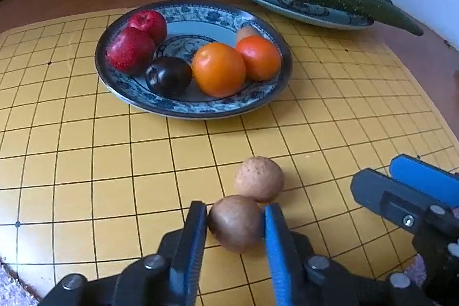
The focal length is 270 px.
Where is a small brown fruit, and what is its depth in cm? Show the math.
Position in the image: (235, 220)
Opposite edges: (217, 238), (258, 205)
Size in the image = sqrt((258 - 217)**2 + (238 - 205)**2) = 53 px
True size ~ 2.3 cm
Distance from the camera = focal length * true size / size in the image = 270 * 2.3 / 53 = 11.7 cm
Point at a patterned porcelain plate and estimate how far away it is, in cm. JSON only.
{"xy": [195, 22], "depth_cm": 22.9}
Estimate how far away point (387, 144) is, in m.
0.188
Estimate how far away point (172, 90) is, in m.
0.157
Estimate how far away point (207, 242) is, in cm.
12.6
